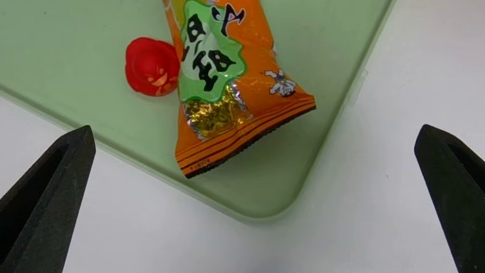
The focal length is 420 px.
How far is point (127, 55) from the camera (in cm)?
33.9
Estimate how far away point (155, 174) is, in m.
0.327
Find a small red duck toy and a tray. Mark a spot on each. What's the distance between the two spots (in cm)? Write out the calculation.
Small red duck toy: at (151, 68), depth ≈ 31.5 cm
Tray: at (46, 19), depth ≈ 39.4 cm
Gap in the image plane ≈ 12.8 cm
Depth gap = 39.4 - 31.5 = 7.9 cm
Straight-line distance = √(gap in the image plane² + depth gap²) = √(12.8² + 7.9²) = 15.0 cm
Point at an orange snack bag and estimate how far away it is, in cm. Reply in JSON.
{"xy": [214, 44], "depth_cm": 28.2}
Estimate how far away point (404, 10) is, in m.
0.316
